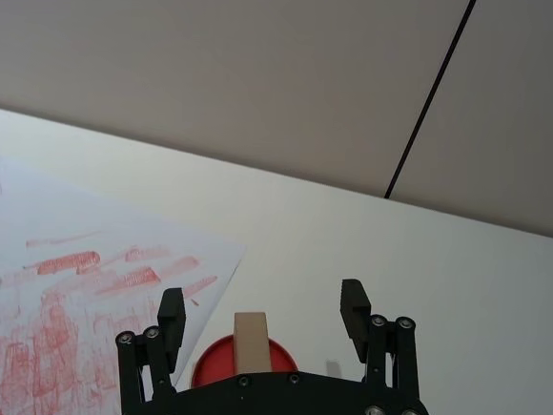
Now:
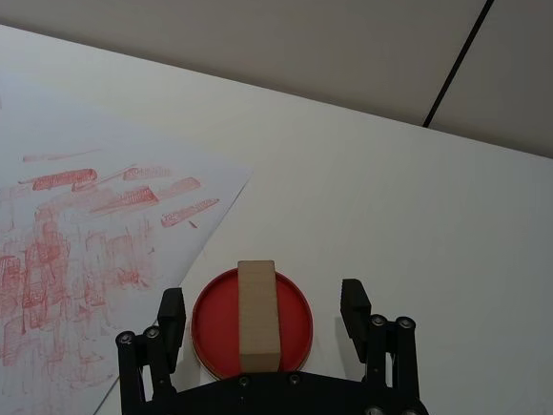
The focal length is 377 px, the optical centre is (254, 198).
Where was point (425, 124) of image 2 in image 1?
[386, 195]
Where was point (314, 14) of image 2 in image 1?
[291, 109]
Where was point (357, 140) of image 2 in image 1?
[334, 215]
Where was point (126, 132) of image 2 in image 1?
[124, 213]
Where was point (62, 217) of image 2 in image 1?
[68, 301]
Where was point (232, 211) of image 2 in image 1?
[229, 287]
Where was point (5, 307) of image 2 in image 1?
[14, 397]
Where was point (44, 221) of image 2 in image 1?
[51, 306]
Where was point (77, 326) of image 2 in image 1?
[89, 411]
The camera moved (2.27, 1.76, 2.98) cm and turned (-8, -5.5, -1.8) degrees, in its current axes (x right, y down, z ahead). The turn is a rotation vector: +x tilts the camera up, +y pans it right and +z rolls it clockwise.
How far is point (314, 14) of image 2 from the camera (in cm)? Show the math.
In image 1: (291, 109)
Lens distortion: small
With the camera's turn undone = (291, 109) rotated by (8, 5.5, 1.8) degrees = (334, 51)
Parallax in y = 51 − 14 = 37 px
Pixels from centre = 51 − 198 = -147 px
Depth = (focal length × move down − pixels from centre × move ahead) ÷ parallax = (377 × 1.76 − (-147) × 2.98) ÷ 37 = (663.52 − (-438.06)) ÷ 37 = 1101.58 ÷ 37 = 29.8 cm
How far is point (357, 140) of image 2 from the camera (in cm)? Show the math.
In image 1: (334, 215)
Lens distortion: small
With the camera's turn undone = (334, 215) rotated by (8, 5.5, 1.8) degrees = (373, 165)
Parallax in y = 165 − 140 = 25 px
Pixels from centre = 165 − 198 = -33 px
Depth = (focal length × move down − pixels from centre × move ahead) ÷ parallax = (377 × 1.76 − (-33) × 2.98) ÷ 25 = (663.52 − (-98.34)) ÷ 25 = 761.86 ÷ 25 = 30.5 cm
